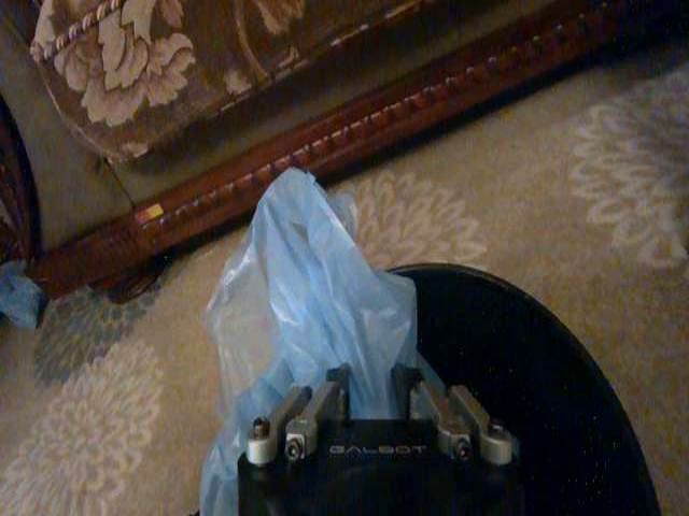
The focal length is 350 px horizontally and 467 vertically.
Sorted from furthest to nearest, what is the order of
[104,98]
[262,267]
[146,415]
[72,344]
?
[72,344], [146,415], [104,98], [262,267]

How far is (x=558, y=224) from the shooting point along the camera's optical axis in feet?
1.836

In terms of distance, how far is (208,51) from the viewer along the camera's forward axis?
50.1cm

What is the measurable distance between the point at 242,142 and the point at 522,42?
539 millimetres

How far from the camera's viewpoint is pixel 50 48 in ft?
1.608

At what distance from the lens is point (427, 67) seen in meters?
0.643

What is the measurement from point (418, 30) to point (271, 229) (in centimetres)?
48.3

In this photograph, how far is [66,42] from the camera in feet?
1.592

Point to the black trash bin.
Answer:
[528,367]

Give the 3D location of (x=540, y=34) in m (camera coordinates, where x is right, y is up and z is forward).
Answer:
(0.351, 0.314, 0.630)

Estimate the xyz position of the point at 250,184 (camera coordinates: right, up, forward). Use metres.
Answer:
(-0.197, 0.122, 0.705)

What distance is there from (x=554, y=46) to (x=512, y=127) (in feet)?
0.421

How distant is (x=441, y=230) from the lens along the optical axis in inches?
25.14

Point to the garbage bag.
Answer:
[303,291]

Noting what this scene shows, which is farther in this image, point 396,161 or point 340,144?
point 396,161

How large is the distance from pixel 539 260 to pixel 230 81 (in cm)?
51.3

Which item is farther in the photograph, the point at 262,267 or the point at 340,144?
the point at 340,144

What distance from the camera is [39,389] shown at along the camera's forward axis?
757 mm

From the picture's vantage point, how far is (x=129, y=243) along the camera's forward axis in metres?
0.732
